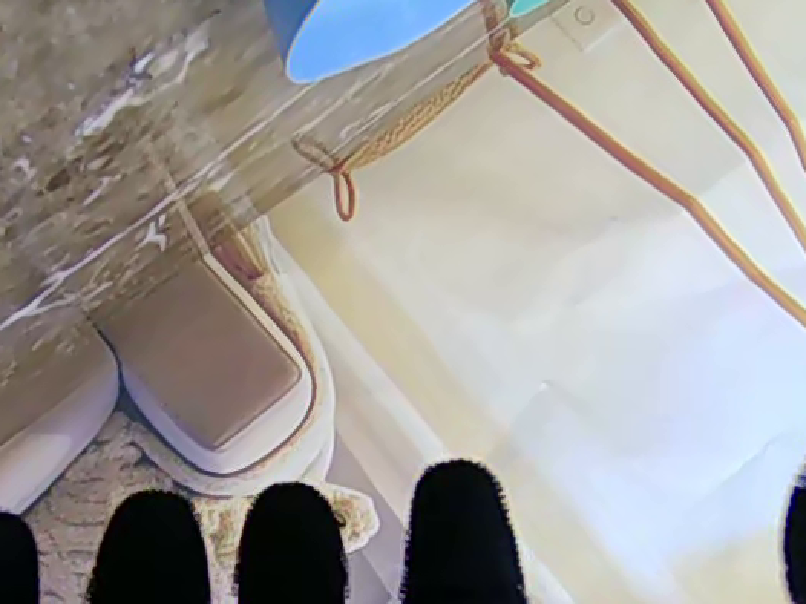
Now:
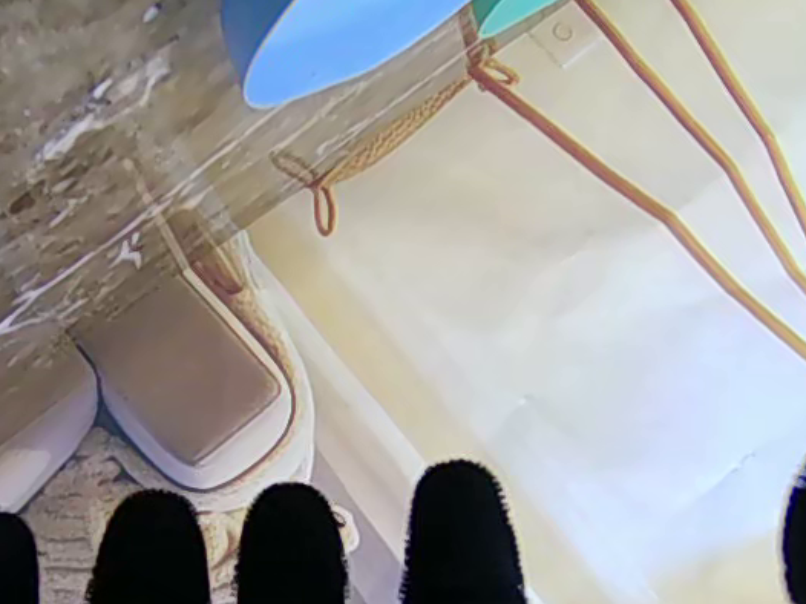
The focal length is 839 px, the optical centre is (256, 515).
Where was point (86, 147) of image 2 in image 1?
[123, 124]
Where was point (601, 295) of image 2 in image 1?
[622, 281]
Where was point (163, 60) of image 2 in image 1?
[202, 35]
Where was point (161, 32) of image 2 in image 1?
[204, 6]
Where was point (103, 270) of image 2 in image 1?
[129, 252]
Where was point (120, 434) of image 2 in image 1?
[141, 419]
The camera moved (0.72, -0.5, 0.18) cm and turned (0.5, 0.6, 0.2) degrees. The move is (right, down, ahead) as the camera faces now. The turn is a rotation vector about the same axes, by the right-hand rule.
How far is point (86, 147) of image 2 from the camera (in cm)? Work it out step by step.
Same point in image 1: (123, 124)
Lens distortion: small
Corrected for the turn = (123, 124) rotated by (-0.5, -0.6, -0.2) degrees = (113, 133)
Shift in x = 113 - 86 = 27 px
Pixels from centre = 113 - 256 = -143 px
Depth = (focal length × move right - pixels from centre × move ahead) / shift = (839 × 0.72 - (-143) × 0.18) / 27 = (604.08 - (-25.74)) / 27 = 629.82 / 27 = 23.3 cm
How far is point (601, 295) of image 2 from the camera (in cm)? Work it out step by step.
Same point in image 1: (622, 281)
Lens distortion: small
Corrected for the turn = (622, 281) rotated by (-0.5, -0.6, -0.2) degrees = (610, 289)
Shift in x = 610 - 601 = 9 px, too small to triangulate
Depth by eye ≈ 55.6 cm
